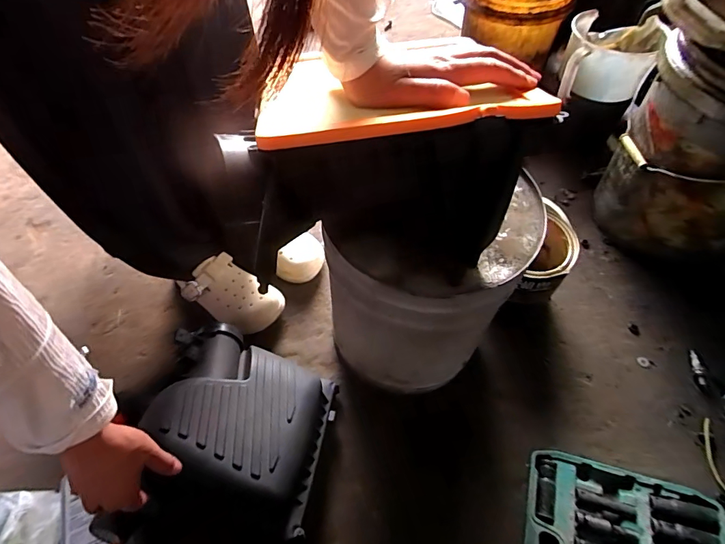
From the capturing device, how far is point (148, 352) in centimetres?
76.5

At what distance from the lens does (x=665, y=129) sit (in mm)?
687

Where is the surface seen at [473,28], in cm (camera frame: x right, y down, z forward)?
(27.2, -59.9, 102.1)

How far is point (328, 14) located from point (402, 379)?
0.496 meters

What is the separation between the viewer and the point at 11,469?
26.27 inches

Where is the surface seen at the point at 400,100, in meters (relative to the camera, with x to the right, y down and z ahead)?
(0.030, -0.138, 0.335)

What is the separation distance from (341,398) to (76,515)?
0.400 meters

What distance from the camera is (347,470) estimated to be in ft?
2.123

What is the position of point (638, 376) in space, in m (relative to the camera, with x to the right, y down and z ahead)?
(0.481, 0.184, 0.731)

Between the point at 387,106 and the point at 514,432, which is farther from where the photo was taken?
the point at 514,432

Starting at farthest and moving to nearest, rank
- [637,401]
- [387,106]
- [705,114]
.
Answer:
[637,401], [705,114], [387,106]

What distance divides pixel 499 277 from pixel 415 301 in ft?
0.320

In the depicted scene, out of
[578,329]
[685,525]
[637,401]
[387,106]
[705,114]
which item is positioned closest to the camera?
[387,106]

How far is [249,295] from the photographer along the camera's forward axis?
731mm

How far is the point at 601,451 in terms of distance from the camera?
0.666 meters

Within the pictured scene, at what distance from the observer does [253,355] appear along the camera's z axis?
616 mm

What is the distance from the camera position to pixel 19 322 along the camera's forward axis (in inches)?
10.73

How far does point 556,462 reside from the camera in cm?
62.4

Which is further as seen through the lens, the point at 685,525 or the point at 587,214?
the point at 587,214

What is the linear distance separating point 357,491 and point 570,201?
2.492 ft

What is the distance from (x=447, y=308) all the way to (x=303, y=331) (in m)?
0.405

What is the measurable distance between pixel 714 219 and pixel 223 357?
0.871 m

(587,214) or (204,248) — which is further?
(587,214)
